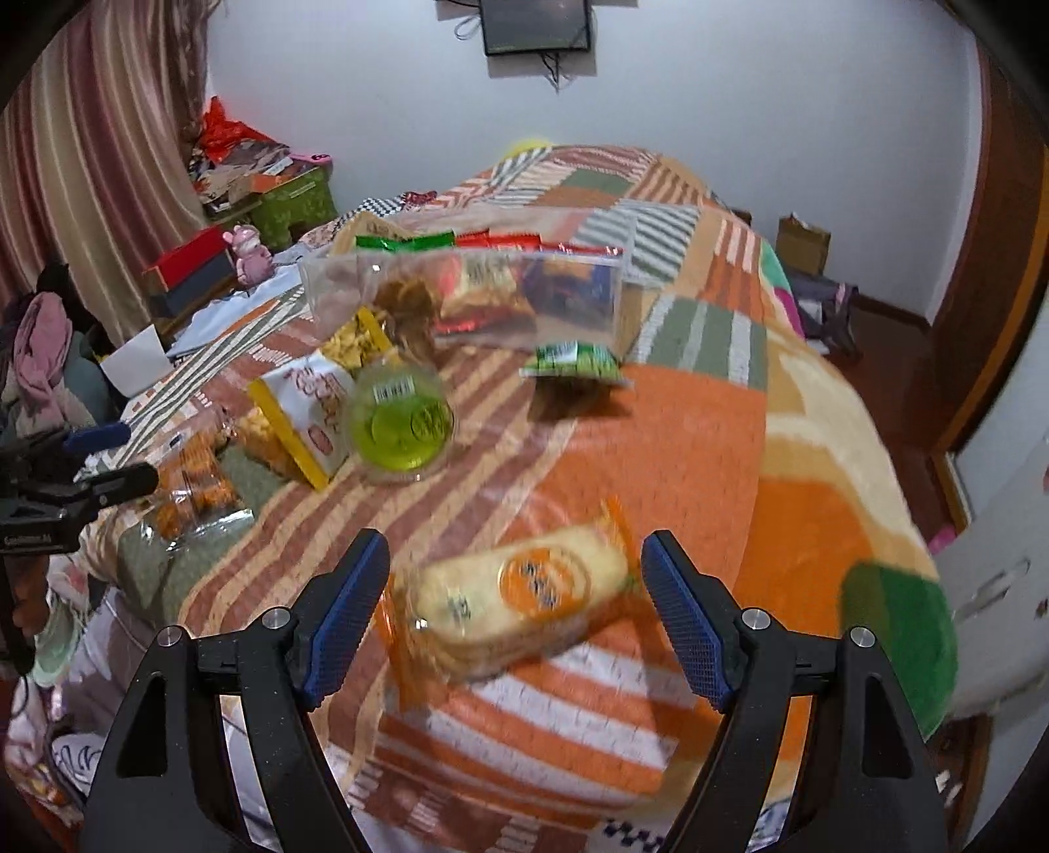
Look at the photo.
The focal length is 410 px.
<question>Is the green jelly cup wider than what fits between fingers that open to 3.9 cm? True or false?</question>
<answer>True.</answer>
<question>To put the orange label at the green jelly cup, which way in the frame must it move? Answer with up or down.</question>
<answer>Up.</answer>
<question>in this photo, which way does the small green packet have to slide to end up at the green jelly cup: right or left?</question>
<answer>Left.</answer>
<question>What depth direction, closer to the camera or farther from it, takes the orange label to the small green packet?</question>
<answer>Farther.</answer>
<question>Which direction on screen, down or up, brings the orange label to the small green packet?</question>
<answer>Up.</answer>
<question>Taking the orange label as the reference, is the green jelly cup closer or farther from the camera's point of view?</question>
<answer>Farther.</answer>
